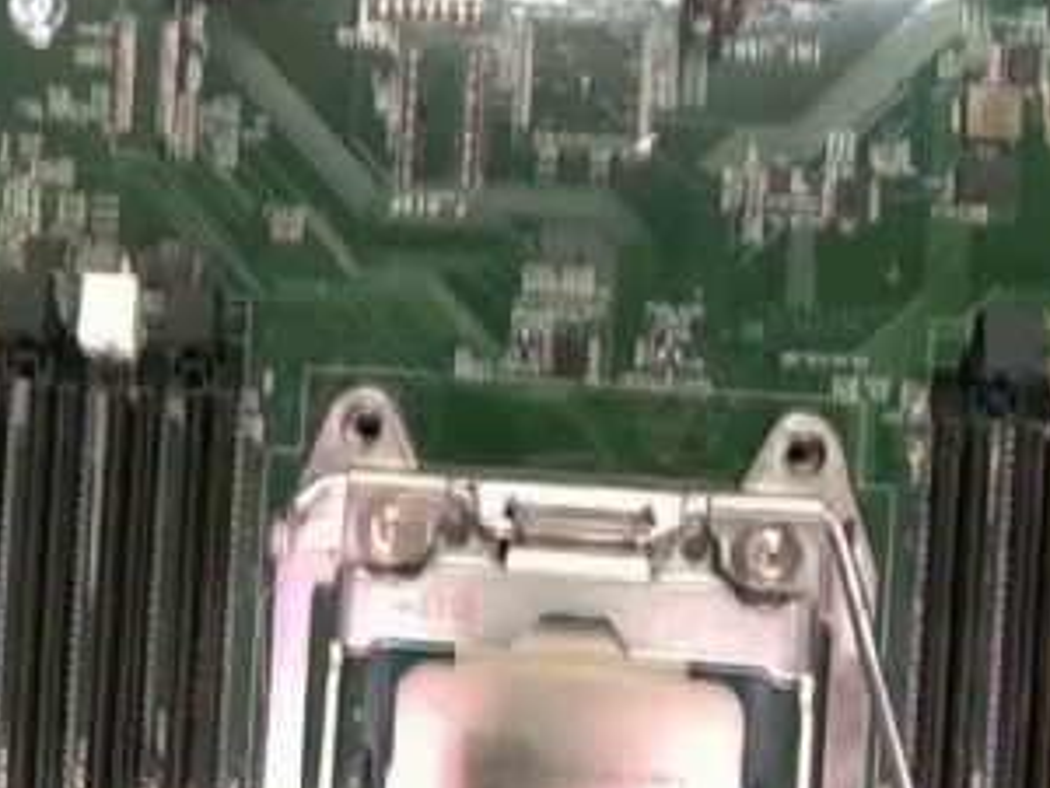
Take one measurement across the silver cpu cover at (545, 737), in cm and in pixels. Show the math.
True span: about 7.5 cm
Edges: (272, 724), (866, 753)
Span in pixels = sqrt((866 - 272)^2 + (753 - 724)^2) = 595 px
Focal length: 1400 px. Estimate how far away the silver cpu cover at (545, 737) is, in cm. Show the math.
Distance from the camera = focal length * true span / span in pixels = 1400 * 7.5 / 595 = 17.6 cm
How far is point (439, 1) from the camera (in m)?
0.180
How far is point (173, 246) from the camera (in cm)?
18.1
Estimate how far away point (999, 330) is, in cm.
15.8
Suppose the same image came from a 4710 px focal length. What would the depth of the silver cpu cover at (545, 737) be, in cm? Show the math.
Distance from the camera = focal length * true span / span in pixels = 4710 * 7.5 / 595 = 59.4 cm
